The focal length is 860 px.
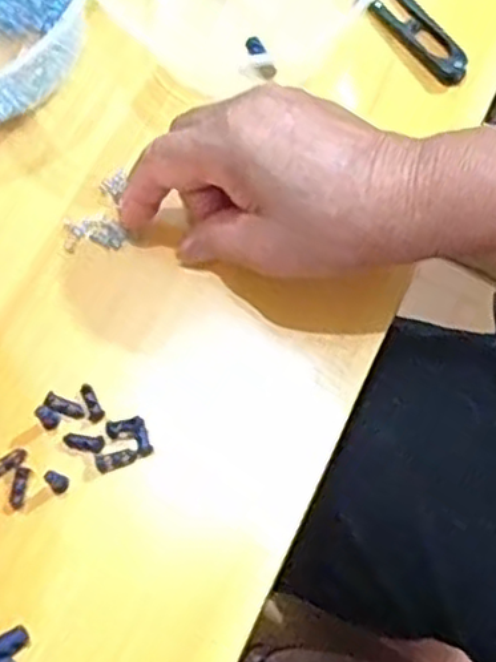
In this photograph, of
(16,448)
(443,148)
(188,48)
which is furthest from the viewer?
(188,48)

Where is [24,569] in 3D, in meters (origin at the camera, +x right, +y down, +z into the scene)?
(-0.090, 0.096, 0.357)

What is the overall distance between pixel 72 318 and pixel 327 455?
13.1 cm

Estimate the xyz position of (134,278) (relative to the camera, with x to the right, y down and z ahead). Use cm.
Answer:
(-5.1, -2.4, 40.0)

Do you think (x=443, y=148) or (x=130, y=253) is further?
(x=130, y=253)

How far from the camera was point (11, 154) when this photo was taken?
429 mm

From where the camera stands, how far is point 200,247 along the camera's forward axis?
38.7 centimetres

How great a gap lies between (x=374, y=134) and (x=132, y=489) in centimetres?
17.7

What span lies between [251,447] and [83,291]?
0.350ft

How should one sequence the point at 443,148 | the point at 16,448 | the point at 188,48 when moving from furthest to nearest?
the point at 188,48
the point at 16,448
the point at 443,148

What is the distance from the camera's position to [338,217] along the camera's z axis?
0.331 meters

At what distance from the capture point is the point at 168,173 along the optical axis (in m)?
0.360

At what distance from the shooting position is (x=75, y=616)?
35.1 centimetres

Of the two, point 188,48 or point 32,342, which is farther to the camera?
point 188,48

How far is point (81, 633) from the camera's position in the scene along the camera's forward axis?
1.145 ft

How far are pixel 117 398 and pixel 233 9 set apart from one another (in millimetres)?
214

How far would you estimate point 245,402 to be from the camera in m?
0.380

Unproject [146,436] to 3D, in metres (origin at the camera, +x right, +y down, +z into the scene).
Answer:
(-0.043, 0.045, 0.372)

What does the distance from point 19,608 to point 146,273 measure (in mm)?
152

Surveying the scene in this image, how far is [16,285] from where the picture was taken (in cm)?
40.5

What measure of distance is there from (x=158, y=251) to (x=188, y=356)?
0.175 feet

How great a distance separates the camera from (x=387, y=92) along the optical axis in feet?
1.603

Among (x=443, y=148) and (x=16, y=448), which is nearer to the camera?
(x=443, y=148)
